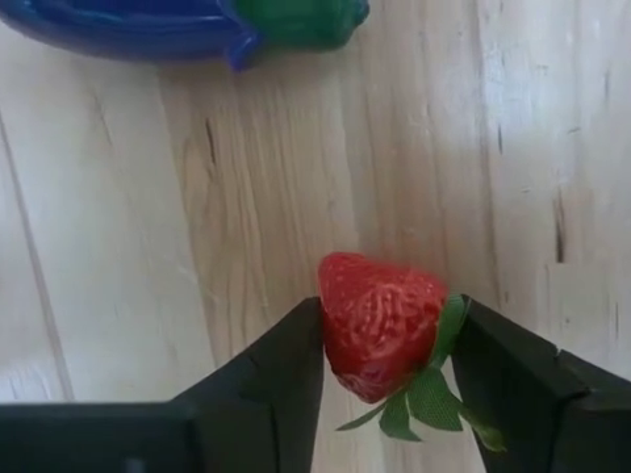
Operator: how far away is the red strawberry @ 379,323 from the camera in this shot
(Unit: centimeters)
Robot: 8.2
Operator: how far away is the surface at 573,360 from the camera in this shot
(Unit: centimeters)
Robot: 6.7
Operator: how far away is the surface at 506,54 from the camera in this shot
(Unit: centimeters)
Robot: 9.5
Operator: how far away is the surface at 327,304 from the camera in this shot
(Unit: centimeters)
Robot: 9.2
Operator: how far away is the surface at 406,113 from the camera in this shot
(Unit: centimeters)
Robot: 10.1
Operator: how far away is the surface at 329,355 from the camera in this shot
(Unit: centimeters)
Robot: 9.1
